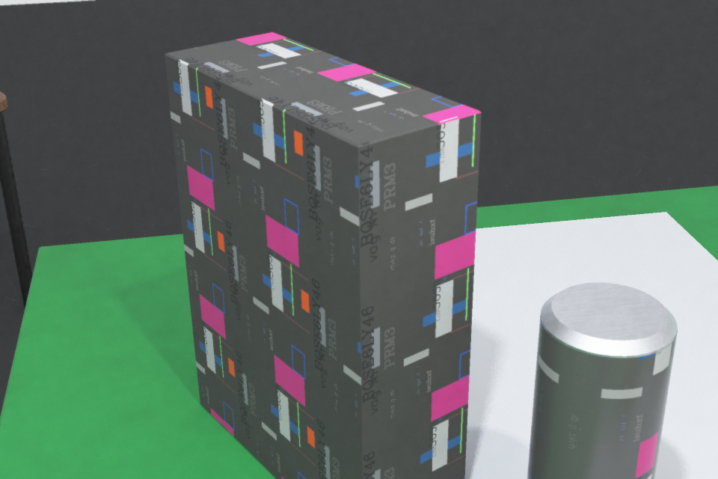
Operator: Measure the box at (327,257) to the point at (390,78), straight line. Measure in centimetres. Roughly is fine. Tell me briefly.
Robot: Estimated: 9 cm.
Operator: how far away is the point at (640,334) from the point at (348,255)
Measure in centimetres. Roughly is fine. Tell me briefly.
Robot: Looks like 12 cm.
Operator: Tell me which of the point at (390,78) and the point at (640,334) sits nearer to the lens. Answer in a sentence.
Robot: The point at (640,334) is nearer.
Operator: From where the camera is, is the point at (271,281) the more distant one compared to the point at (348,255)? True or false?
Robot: True
